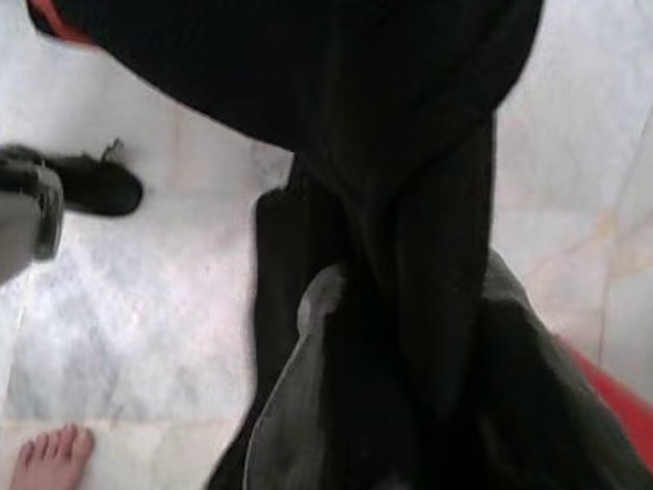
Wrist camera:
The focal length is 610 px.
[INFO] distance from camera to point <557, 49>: 31 inches.
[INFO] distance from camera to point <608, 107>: 32 inches.
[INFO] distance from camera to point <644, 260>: 33 inches.
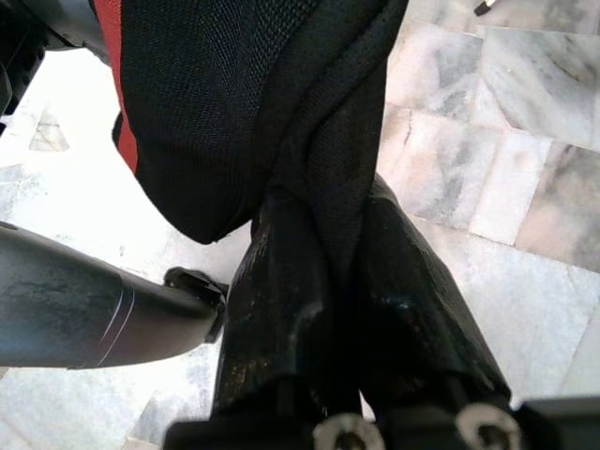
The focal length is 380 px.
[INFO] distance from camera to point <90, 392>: 28 inches.
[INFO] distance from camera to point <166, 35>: 3 inches.
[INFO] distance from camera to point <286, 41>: 2 inches.
